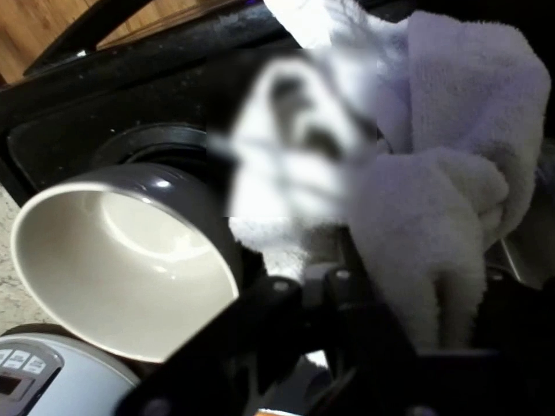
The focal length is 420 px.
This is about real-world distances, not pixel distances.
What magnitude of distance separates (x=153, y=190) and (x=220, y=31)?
107mm

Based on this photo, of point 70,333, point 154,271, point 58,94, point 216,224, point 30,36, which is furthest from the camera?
point 30,36

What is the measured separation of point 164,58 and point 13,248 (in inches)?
6.21

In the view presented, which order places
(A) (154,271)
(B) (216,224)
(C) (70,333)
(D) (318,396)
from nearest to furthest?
1. (D) (318,396)
2. (B) (216,224)
3. (A) (154,271)
4. (C) (70,333)

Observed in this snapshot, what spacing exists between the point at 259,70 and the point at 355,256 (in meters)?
0.18

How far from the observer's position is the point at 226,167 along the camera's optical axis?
329 mm

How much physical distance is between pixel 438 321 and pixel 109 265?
0.995ft

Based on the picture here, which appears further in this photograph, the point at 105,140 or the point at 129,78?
the point at 105,140

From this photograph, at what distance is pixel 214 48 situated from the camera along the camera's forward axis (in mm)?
277

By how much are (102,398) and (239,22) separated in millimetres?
452

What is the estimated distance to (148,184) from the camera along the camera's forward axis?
26.6 cm

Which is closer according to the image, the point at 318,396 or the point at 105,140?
the point at 318,396

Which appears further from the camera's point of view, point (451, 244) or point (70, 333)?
point (70, 333)

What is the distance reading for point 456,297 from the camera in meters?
0.12

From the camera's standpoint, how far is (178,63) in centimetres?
28.8

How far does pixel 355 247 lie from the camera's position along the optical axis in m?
0.14

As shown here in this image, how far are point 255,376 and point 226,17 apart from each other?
22.6cm

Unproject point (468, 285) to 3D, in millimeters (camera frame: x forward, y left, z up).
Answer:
(115, -53, -22)

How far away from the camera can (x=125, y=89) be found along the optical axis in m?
0.31

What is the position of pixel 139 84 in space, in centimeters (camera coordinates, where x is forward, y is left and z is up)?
(30.7, 9.6, 8.7)

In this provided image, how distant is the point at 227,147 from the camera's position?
316 mm

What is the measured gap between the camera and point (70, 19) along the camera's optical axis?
125.0 cm

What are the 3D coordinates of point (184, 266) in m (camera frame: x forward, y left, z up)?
(0.369, 0.079, -0.050)
